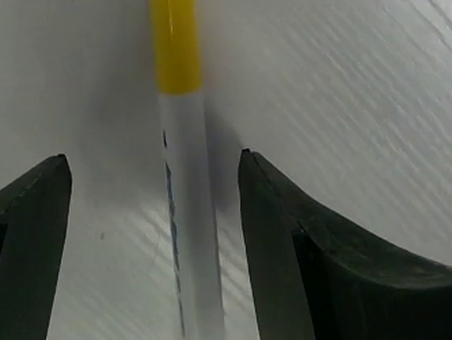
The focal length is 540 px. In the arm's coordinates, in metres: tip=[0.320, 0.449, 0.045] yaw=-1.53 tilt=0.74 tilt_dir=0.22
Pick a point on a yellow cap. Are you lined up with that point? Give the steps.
Yellow cap: pixel (175, 37)
Going straight down, the gripper lands at: (160, 155)
Gap right in the picture ≈ 0.006 m
Gap up in the picture ≈ 0.035 m
Picture right, in the arm's axes = (cos(yaw), sin(yaw)) = (cos(-1.53), sin(-1.53)) = (0.041, -0.999)
Picture up, in the arm's axes = (-sin(yaw), cos(yaw)) = (0.999, 0.041)
Move = gap right × picture right + gap up × picture up = 0.006 × (0.041, -0.999) + 0.035 × (0.999, 0.041) = (0.035, -0.005) m
Goal = tip + move = (0.320, 0.449) + (0.035, -0.005) = (0.355, 0.444) m
Length of the move = √(0.035² + (-0.005)²) = 0.035 m
Lined up (within 0.02 m)? 0.035 ≥ 0.02, so no
